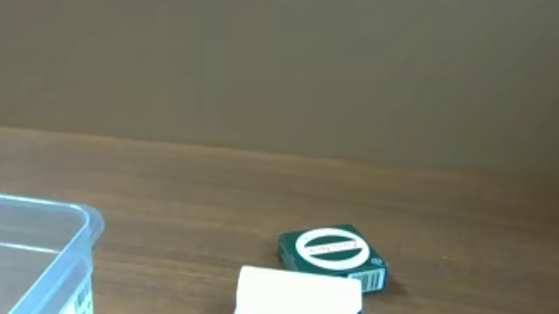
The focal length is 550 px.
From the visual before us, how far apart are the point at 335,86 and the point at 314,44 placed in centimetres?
5.1

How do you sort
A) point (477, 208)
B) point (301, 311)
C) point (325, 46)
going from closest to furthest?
point (301, 311) < point (477, 208) < point (325, 46)

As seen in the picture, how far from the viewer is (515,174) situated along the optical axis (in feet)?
2.000

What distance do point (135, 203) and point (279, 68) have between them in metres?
0.209

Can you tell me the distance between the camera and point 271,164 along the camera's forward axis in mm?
611

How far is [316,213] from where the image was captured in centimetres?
51.7

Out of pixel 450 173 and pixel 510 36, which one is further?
pixel 450 173

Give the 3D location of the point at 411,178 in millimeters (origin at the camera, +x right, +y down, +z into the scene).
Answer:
(142, 23, 595)

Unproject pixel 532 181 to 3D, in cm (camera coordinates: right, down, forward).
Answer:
(27.6, 2.7, 59.9)

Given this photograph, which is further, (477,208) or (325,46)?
(325,46)

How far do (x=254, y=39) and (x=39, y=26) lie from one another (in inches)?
9.64

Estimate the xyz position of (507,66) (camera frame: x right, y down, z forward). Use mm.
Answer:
(232, -92, 561)

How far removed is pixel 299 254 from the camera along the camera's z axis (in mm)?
413

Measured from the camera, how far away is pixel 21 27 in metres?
0.617

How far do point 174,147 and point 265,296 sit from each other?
326 millimetres

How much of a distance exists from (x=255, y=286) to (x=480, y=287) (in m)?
0.183

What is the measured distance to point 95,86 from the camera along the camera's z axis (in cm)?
63.6

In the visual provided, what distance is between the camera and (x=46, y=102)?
2.142 feet

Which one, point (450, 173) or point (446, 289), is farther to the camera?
point (450, 173)

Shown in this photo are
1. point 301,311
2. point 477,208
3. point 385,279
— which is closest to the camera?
point 301,311

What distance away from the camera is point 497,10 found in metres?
0.540

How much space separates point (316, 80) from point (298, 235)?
21.7 centimetres

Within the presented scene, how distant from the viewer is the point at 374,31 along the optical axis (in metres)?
0.564
